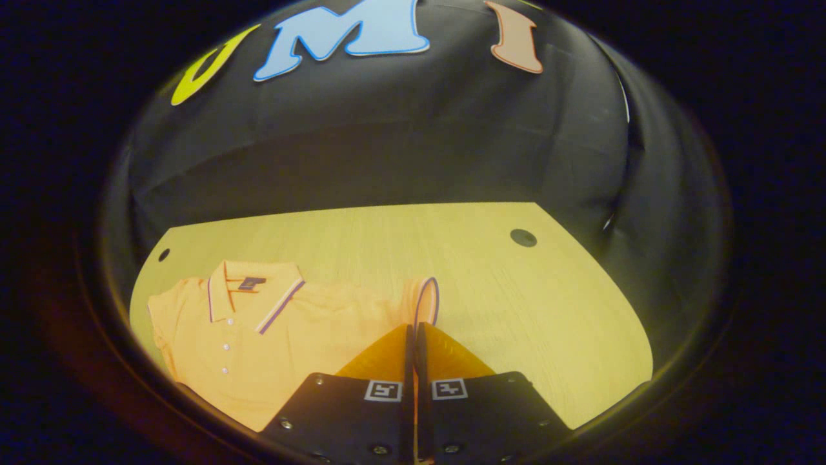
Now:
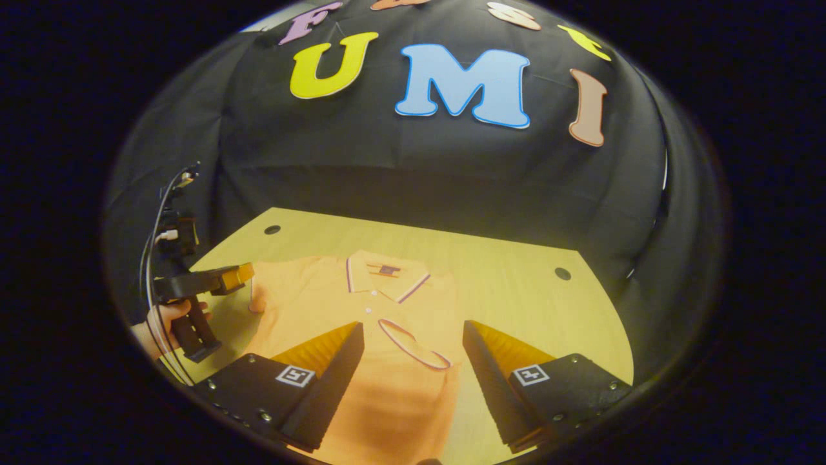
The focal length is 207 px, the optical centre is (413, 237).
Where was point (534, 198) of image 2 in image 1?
[456, 139]
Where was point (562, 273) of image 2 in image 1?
[522, 237]
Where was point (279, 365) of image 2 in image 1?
on the gripper
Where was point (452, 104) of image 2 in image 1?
[320, 50]
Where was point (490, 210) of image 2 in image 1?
[392, 166]
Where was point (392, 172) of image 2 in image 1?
[255, 149]
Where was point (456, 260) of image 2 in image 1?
[344, 249]
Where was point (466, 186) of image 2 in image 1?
[348, 140]
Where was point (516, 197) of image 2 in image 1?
[427, 141]
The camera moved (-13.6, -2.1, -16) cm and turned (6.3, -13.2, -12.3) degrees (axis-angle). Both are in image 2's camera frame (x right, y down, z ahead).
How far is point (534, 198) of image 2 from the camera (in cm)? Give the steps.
In image 1: (456, 139)
Lens distortion: too large to triangulate
Depth ≈ 49.4 cm
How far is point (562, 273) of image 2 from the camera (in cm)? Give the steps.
In image 1: (522, 237)
Lens distortion: too large to triangulate
Depth ≈ 43.1 cm
